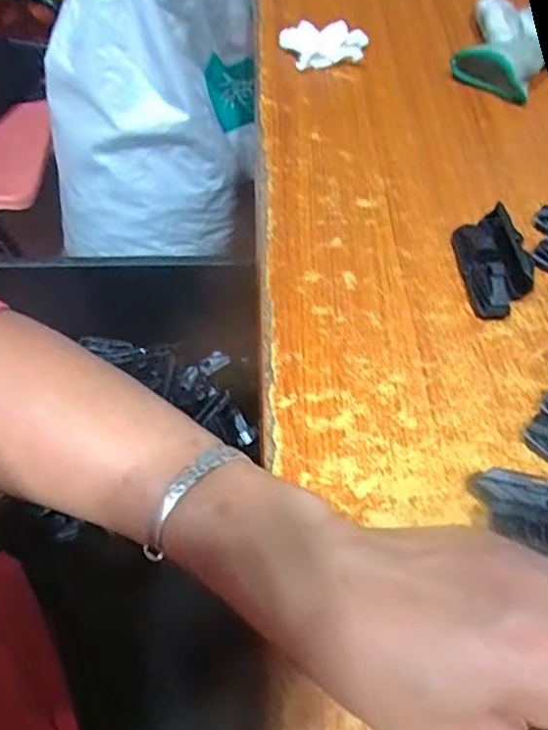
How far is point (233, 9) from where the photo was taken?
66.8 centimetres

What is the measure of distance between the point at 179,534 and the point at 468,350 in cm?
20.5

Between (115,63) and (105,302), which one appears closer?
(115,63)

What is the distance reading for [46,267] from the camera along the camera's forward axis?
0.716 meters

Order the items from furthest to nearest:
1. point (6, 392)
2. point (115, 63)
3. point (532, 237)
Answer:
point (115, 63) > point (532, 237) > point (6, 392)

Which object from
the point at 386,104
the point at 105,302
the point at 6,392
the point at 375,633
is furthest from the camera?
the point at 105,302

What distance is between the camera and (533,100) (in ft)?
1.635

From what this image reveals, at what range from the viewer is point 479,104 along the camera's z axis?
0.490m

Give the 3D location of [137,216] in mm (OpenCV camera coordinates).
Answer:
(-191, -209, 799)

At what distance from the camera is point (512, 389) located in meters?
0.317

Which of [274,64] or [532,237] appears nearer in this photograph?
[532,237]

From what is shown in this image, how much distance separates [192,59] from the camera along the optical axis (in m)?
0.723

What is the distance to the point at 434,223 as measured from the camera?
1.282 feet

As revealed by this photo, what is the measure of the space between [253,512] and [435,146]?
353 millimetres

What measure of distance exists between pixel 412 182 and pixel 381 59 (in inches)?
6.53

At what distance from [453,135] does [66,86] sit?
55.3 centimetres

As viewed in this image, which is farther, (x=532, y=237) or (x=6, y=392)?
(x=532, y=237)

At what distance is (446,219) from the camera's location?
0.393 meters

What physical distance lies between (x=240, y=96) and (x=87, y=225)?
0.285 metres

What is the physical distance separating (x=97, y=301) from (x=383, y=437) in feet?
1.849

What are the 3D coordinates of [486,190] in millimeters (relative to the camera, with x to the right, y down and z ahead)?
(157, -128, 417)

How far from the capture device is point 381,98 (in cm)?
47.2

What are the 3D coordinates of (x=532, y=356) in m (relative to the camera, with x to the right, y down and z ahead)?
(0.153, -0.005, 0.332)
